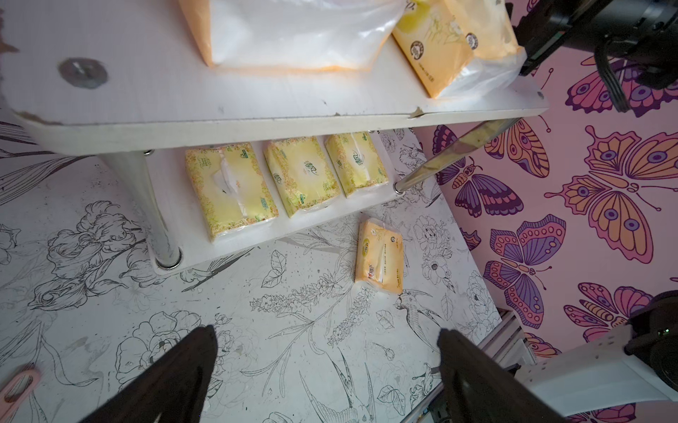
[request] L/R offset to the pale yellow tissue pack at pixel (224, 173) from the tips?
A: 14.4 cm right
B: 14.4 cm left
[reply] B
[request] Depth estimate for the pale yellow tissue pack at pixel (224, 173), please.
A: 22.8 cm
B: 33.1 cm
C: 48.1 cm
[reply] B
